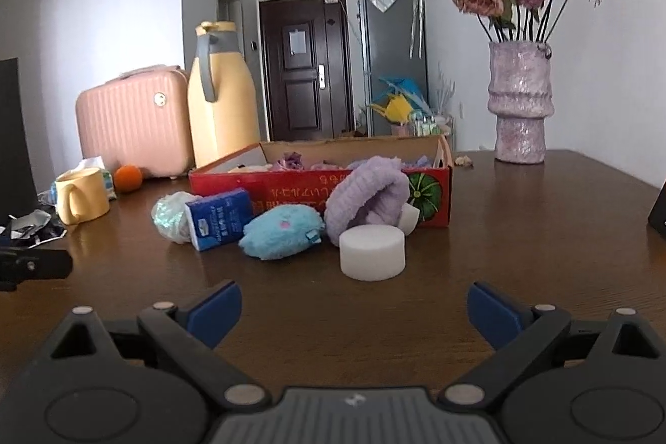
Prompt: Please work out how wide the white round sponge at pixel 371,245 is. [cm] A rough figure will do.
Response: Probably around 6cm.

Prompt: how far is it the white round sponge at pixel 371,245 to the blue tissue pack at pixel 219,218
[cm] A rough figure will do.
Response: Estimated: 18cm.

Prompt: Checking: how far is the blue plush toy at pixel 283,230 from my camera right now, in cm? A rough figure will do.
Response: 35cm from the camera.

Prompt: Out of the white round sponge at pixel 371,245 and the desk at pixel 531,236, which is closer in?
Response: The white round sponge, it seems.

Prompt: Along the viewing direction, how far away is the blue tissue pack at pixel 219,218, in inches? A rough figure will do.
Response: About 15in.

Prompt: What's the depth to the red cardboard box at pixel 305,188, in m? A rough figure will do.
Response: Around 0.42m.

